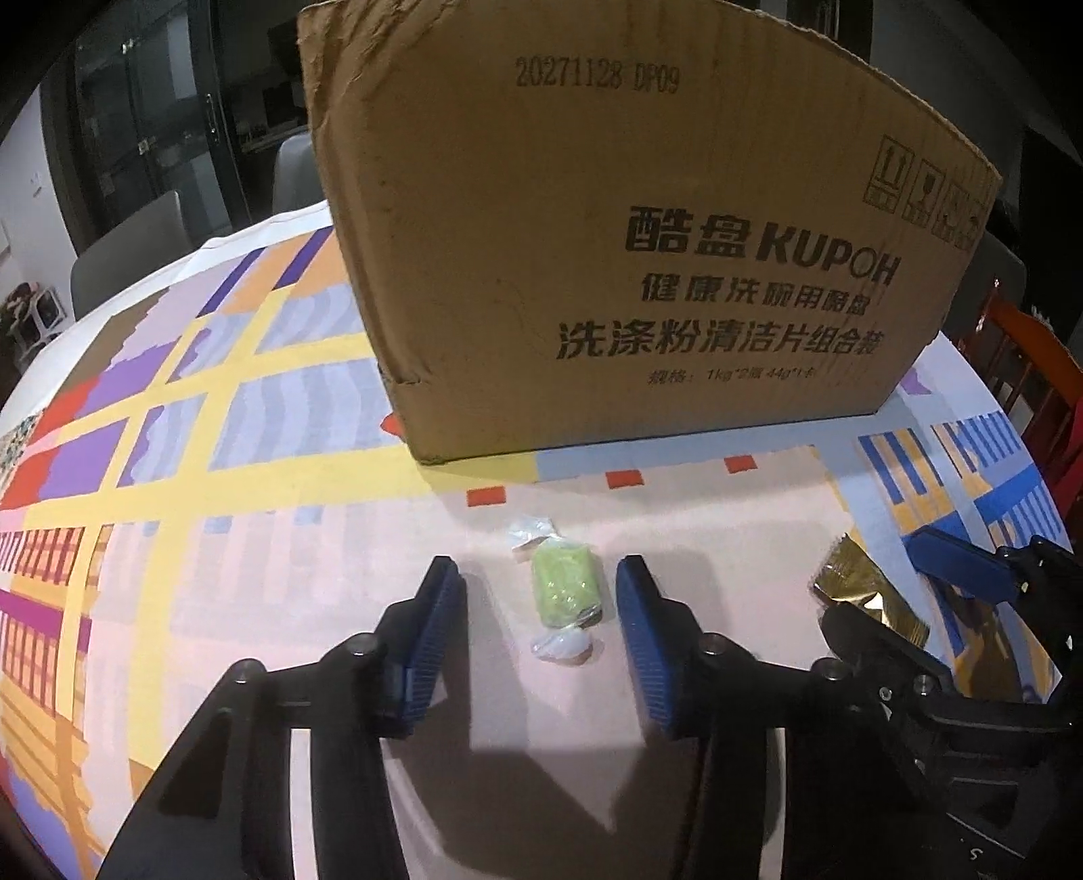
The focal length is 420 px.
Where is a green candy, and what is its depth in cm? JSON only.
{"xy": [566, 585], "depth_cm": 11.5}
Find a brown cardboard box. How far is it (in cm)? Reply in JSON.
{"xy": [607, 218], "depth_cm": 8.1}
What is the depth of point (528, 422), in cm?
13.9
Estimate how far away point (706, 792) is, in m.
0.042
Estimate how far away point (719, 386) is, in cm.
13.5
